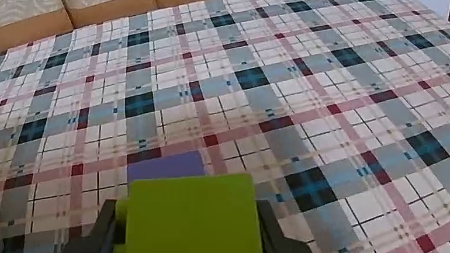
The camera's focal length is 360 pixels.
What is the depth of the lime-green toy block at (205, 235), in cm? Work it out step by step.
Physical span ≈ 3.8 cm
Opposite edges: (124, 240), (261, 233)
Apparent span = √((261 − 124)² + (240 − 233)²) = 137 px
Depth = focal length × physical span ÷ apparent span = 360 × 3.8 ÷ 137 = 10.0 cm
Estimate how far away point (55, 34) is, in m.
0.384
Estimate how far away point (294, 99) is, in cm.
23.7
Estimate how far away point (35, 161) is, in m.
0.227
